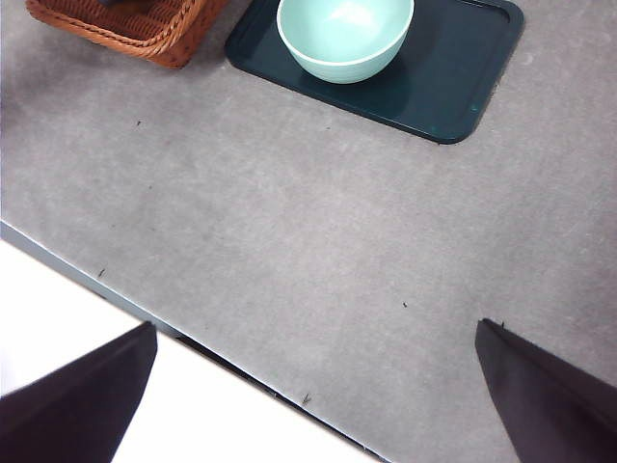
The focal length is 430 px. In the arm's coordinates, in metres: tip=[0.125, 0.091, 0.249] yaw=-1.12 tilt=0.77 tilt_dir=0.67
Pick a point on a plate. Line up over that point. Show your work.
Plate: at (453, 78)
Spot straight below the gripper: (376, 379)
Offset right in the image ≈ 0.082 m
Offset up in the image ≈ 0.266 m
Image right, in the arm's axes = (cos(yaw), sin(yaw)) = (cos(-1.12), sin(-1.12)) = (0.436, -0.900)
Image up, in the arm's axes = (-sin(yaw), cos(yaw)) = (0.900, 0.436)
Move = offset right × image right + offset up × image up = 0.082 × (0.436, -0.900) + 0.266 × (0.900, 0.436) = (0.275, 0.042) m
New position = tip + move = (0.125, 0.091) + (0.275, 0.042) = (0.400, 0.133) m
Length of the move = √(0.275² + 0.042²) = 0.278 m
Lined up already (within 0.02 m)? 0.278 ≥ 0.02, so no
